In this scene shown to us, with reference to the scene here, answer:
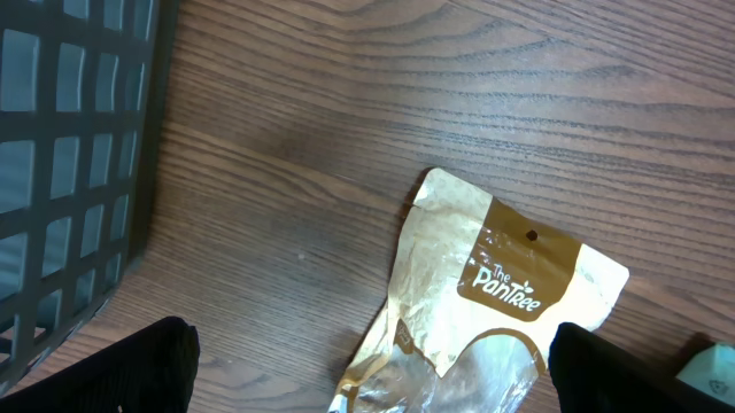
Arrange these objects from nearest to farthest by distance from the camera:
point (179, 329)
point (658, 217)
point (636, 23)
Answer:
point (179, 329)
point (636, 23)
point (658, 217)

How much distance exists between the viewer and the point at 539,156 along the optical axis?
0.236 metres

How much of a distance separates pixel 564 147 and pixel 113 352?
24.7cm

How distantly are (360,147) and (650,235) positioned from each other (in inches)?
7.87

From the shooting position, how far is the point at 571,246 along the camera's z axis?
240mm

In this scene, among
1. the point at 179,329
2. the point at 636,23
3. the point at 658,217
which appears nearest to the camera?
the point at 179,329

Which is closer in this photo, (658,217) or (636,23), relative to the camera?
(636,23)

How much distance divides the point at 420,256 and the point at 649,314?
0.556 ft

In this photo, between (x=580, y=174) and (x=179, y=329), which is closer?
(x=179, y=329)

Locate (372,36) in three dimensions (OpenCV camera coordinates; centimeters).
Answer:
(0.3, -10.4, 22.6)

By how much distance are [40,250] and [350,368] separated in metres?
0.198

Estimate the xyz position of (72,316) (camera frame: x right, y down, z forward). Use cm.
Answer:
(-14.7, 5.4, 18.4)

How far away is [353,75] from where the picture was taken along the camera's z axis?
232 millimetres

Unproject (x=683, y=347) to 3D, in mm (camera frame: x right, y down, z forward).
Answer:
(222, 98, 259)

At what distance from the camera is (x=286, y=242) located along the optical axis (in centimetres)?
25.8

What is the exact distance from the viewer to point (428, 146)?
0.239 m

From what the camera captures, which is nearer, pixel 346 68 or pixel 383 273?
pixel 346 68

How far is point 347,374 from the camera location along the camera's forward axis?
0.267 m

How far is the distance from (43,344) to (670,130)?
354 millimetres

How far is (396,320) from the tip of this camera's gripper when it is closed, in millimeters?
162

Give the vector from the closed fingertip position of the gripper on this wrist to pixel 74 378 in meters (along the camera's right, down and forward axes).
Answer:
(-0.049, -0.005, -0.032)

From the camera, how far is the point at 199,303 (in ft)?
0.895

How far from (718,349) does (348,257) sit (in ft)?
0.838

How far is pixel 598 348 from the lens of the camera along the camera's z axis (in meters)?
0.077

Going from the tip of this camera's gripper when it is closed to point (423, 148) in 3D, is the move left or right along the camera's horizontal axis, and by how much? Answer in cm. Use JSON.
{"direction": "right", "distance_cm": 3.6}

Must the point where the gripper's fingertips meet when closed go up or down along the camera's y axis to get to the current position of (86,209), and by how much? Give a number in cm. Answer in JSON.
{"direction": "up", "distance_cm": 3.3}

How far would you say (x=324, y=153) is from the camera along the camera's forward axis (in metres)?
0.243
